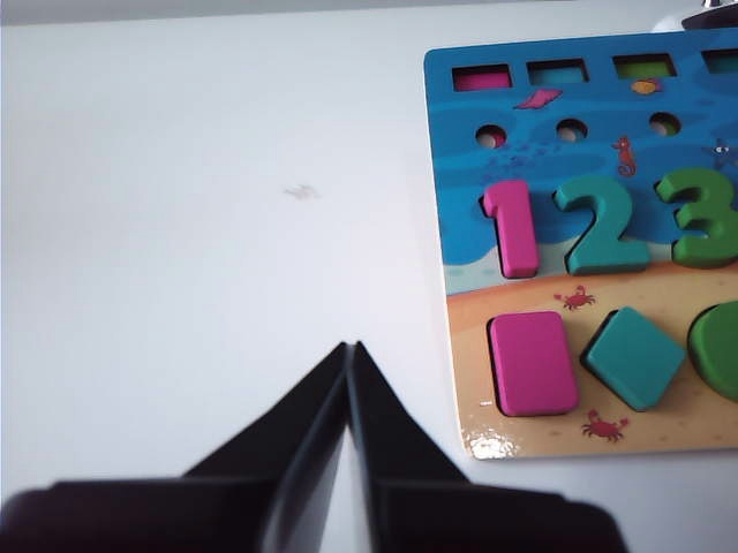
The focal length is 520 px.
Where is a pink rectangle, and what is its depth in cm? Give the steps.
Location: (531, 363)
Endpoints: (523, 313), (540, 415)
Size in pixels = √((540 - 523)² + (415 - 313)²) = 103 px
Actual size ≈ 3.5 cm
Distance from the camera = focal length · actual size / size in pixels = 520 · 3.5 / 103 = 17.7 cm
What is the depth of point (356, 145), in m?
0.329
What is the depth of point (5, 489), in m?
0.191
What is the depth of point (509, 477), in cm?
18.0
